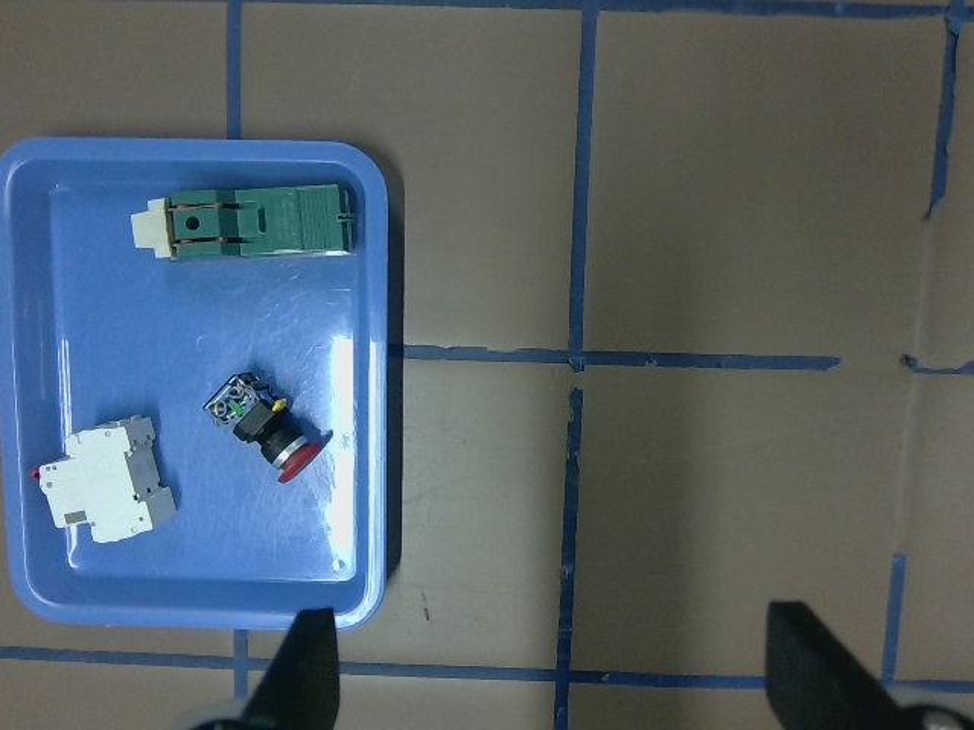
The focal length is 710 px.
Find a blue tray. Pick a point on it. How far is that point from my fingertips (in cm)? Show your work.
Where the fingertips would meet: pixel (545, 620), depth ~ 16.0 cm
Blue tray: pixel (113, 330), depth ~ 49.9 cm
Forward = object depth - fingertip depth = 49.9 - 16.0 = 33.9 cm
Right of the fingertips ~ -28.0 cm
Down from the fingertips ~ -8.4 cm
Total distance = sqrt(forward**2 + right**2 + down**2) = sqrt(33.9**2 + (-28.0)**2 + (-8.4)**2) = 44.8 cm
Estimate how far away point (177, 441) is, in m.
0.508
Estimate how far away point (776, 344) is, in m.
0.494
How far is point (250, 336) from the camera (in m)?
0.498
